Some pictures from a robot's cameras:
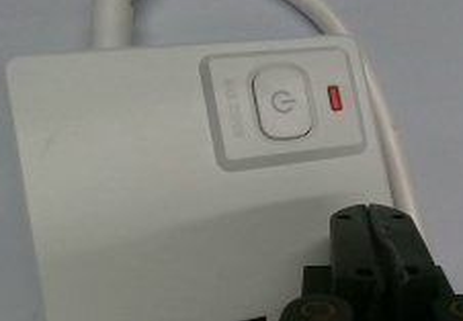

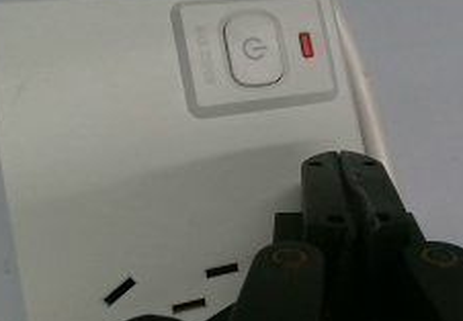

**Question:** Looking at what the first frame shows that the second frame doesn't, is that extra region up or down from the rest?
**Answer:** up

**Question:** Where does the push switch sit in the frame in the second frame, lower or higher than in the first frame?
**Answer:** higher

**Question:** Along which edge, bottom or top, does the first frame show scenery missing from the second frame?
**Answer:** top

